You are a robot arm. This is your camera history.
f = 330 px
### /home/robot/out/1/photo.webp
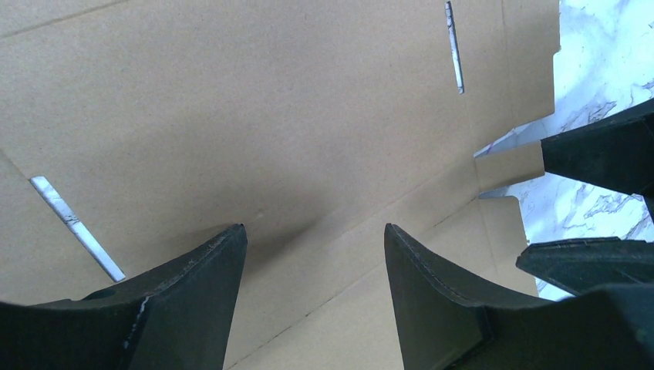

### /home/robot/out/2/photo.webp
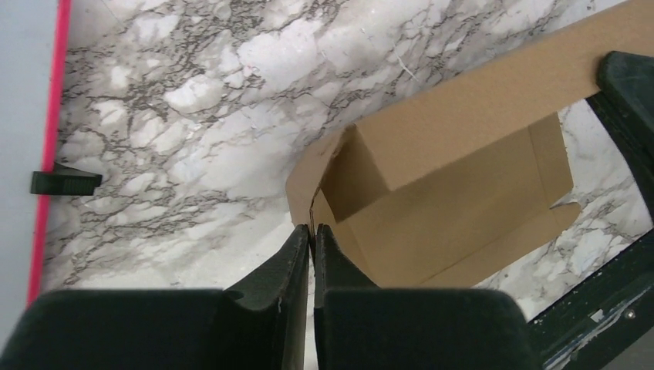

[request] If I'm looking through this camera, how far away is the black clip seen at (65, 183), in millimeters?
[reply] Its depth is about 197mm.
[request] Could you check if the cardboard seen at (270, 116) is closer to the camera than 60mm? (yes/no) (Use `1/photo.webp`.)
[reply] No
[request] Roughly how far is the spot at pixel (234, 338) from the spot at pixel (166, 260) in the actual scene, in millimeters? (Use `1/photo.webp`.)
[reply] roughly 56mm
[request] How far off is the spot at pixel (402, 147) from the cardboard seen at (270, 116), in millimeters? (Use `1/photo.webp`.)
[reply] Around 77mm, point to point.
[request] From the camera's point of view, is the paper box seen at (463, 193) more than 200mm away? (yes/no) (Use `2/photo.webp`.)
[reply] Yes
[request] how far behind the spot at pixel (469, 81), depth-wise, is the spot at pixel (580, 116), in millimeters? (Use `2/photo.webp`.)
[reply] It's 185mm farther away.
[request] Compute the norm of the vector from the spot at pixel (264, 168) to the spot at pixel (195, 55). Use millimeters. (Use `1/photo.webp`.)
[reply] Estimated: 53mm.
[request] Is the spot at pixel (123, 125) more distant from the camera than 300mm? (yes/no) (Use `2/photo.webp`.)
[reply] No
